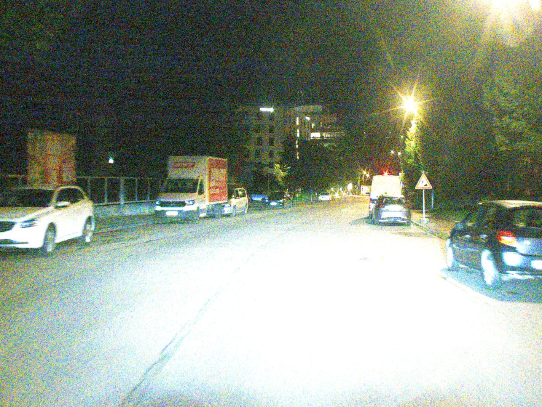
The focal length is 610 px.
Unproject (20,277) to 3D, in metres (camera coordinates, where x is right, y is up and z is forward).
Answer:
(-4.59, -1.28, 11.53)

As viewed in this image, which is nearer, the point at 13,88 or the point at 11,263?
the point at 11,263

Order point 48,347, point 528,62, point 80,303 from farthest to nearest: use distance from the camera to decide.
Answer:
point 528,62 > point 80,303 > point 48,347

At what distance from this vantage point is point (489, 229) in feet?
35.8

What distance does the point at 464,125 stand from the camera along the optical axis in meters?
36.8

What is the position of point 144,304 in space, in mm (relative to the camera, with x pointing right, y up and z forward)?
(-1757, -1342, 8677)

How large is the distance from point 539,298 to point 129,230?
18235 mm

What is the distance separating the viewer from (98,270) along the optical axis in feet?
40.7

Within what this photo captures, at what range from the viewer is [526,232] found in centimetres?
1005

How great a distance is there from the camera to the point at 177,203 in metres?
29.1

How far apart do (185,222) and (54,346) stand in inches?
938

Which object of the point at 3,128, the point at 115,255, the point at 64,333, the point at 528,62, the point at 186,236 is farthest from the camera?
the point at 3,128

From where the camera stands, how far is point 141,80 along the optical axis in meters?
40.4

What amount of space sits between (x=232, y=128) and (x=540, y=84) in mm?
19790

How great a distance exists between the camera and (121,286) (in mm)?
10449

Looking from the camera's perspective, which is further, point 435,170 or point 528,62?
point 435,170

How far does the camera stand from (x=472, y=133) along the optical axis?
121 ft

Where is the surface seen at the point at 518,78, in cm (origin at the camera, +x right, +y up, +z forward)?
(972, 468, 2366)

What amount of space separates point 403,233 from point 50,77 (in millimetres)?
23293

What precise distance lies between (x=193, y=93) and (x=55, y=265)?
1067 inches

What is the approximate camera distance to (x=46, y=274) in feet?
39.3

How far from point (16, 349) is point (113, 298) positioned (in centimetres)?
303
